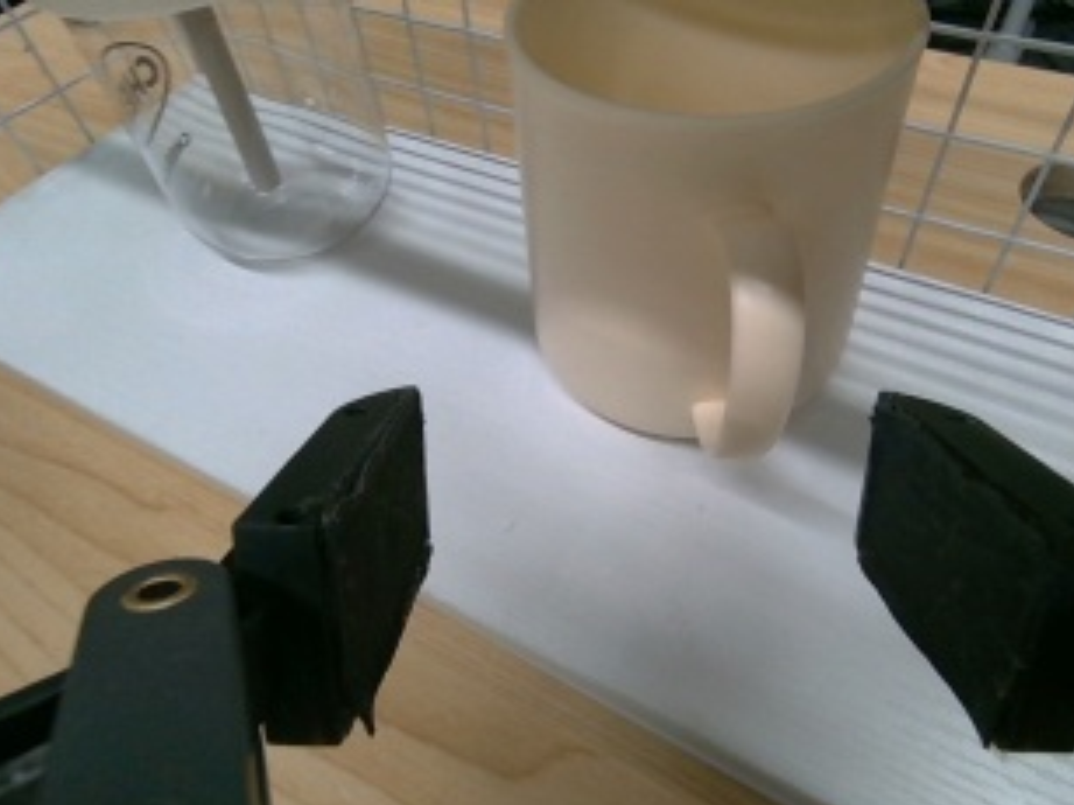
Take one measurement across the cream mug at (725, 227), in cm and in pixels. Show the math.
Real size ≈ 7.2 cm
Edges: (530, 227), (872, 227)
Size in the image = 872 - 530 = 342 px
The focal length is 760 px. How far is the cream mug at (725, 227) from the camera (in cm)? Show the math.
Depth = focal length * real size / size in the image = 760 * 7.2 / 342 = 16.0 cm
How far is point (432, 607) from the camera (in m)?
0.18
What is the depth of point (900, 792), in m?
0.14
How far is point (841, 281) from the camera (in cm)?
16.4
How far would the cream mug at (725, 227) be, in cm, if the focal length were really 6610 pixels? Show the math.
Depth = focal length * real size / size in the image = 6610 * 7.2 / 342 = 139.2 cm
